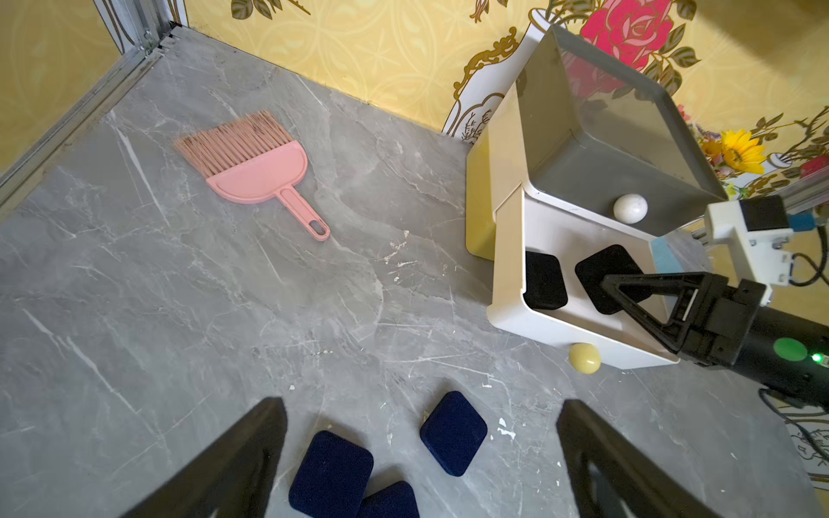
Would a move to the left bring the gripper in line with the white knob? True or false?
Answer: false
Along the viewing direction, how far away is the white knob? I need it in inches. Reply in plain English.
Answer: Looks like 11.7 inches.
